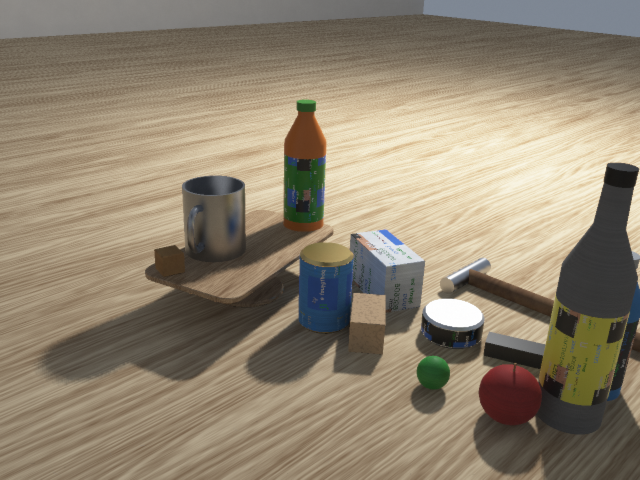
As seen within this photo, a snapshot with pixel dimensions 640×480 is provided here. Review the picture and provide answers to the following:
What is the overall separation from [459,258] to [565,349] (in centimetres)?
45.9

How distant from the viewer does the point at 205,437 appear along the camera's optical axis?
0.713 m

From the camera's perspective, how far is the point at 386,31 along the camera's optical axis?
456.2 centimetres

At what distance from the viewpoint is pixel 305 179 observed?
102.3 centimetres

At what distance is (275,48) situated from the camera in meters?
3.575

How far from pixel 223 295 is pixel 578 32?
4881 mm

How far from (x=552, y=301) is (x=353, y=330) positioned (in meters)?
0.320

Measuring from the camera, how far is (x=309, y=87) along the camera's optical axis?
257.7 centimetres

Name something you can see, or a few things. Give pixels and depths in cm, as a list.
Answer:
- mug (214, 218): 91.7 cm

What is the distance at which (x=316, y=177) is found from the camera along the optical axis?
1.028m

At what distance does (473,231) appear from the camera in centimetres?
127.6

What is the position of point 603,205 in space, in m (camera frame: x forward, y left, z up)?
(0.662, -0.285, 0.035)

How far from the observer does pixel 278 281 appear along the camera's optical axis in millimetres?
1038

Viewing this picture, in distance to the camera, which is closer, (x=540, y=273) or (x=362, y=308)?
(x=362, y=308)

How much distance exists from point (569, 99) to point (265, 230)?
6.183 feet

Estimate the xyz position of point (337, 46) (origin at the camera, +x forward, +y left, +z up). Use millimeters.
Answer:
(3739, -99, 1100)

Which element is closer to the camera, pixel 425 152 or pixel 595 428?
pixel 595 428

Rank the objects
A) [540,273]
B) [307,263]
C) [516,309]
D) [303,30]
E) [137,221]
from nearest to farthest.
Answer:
[307,263] < [516,309] < [540,273] < [137,221] < [303,30]
